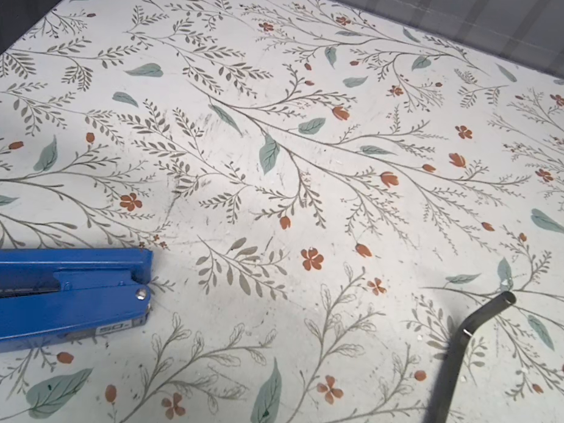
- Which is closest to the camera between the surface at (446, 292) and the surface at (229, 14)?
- The surface at (446, 292)
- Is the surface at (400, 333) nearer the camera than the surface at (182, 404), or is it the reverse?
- The surface at (182, 404)
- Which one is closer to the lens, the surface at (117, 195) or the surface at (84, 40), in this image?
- The surface at (117, 195)
